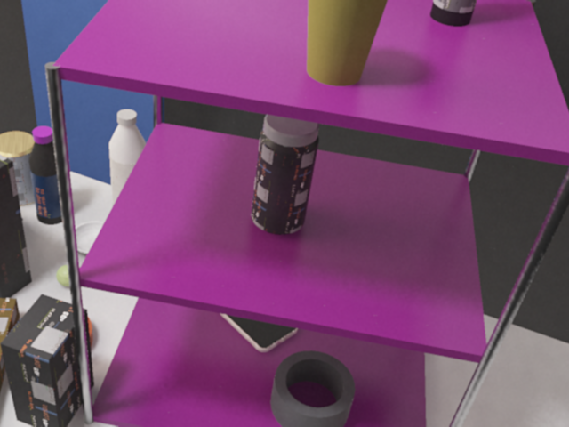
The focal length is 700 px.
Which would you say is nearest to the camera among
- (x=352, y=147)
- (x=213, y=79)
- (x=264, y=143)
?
(x=213, y=79)

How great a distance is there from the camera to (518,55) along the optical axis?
0.68 metres

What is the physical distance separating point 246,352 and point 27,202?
1.589 feet

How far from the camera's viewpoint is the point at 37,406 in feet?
2.75

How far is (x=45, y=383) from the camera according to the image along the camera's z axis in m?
0.80

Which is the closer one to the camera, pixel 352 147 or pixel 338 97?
pixel 338 97

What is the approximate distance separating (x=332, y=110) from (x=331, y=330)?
0.26m

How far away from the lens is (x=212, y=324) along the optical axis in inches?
40.27

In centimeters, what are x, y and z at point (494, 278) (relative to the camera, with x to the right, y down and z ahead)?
(70.9, 22.1, 239.9)

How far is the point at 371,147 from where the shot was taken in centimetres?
293.8

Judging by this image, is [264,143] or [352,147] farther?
[352,147]

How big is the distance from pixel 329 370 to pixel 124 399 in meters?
0.27

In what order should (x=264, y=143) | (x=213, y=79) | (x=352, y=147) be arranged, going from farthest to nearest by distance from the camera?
(x=352, y=147), (x=264, y=143), (x=213, y=79)

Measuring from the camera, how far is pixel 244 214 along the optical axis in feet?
2.75

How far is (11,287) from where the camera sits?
40.19 inches

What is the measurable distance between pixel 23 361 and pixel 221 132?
7.118ft

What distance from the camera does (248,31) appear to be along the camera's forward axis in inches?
25.97

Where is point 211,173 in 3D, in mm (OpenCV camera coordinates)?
(-94, -51, 893)

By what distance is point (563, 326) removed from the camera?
226.3cm

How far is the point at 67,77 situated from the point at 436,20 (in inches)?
14.85

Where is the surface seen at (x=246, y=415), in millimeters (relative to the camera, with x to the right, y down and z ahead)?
(-49, 263, 911)

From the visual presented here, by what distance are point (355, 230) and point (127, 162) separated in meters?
0.46
